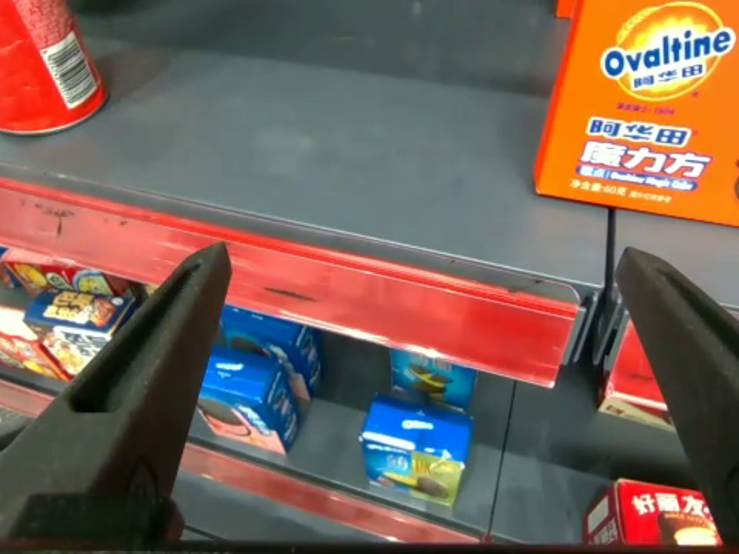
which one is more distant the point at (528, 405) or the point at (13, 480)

the point at (528, 405)

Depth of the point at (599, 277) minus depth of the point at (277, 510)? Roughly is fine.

-42 centimetres

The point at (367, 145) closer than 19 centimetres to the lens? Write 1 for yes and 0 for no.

0

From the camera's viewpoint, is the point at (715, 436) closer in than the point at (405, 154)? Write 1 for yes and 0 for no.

1

